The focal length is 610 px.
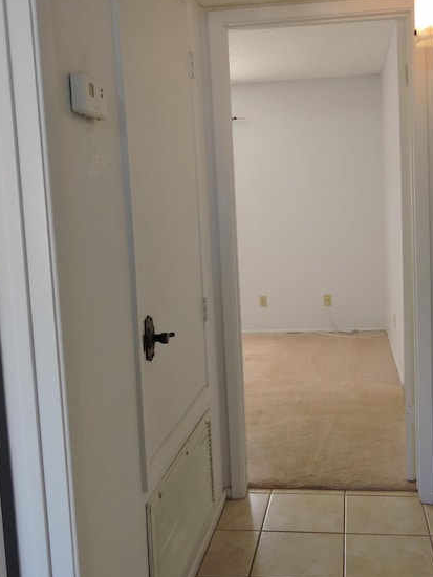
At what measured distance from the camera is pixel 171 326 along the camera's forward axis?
2.03 m

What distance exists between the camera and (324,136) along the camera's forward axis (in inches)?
220

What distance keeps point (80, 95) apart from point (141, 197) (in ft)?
1.46

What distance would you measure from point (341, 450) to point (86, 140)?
232 cm

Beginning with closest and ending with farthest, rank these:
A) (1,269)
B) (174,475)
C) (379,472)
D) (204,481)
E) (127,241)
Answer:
(1,269) < (127,241) < (174,475) < (204,481) < (379,472)

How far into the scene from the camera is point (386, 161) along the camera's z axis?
203 inches

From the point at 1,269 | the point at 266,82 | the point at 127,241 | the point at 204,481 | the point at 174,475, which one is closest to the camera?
the point at 1,269

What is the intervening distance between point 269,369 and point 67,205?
11.8 feet

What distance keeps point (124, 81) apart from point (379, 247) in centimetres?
438

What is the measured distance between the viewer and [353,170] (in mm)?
5579

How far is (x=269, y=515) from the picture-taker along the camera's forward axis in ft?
8.67

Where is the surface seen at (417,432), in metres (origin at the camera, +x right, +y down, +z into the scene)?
(0.88, 0.63, 2.66)

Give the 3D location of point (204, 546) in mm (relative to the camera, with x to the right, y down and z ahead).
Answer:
(-41, 988, 2410)

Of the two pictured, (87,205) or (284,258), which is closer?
(87,205)

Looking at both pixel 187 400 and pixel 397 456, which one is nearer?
pixel 187 400

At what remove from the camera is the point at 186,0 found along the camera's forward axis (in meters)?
2.35

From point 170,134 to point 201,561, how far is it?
1.57m

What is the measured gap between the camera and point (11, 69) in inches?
46.7

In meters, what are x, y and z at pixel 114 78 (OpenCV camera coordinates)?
(-0.26, -0.55, 1.61)

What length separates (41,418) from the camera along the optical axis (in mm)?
1275

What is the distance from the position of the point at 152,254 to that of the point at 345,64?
3.83 meters

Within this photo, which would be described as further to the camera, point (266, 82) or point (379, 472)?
point (266, 82)

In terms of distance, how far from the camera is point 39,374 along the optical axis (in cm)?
126
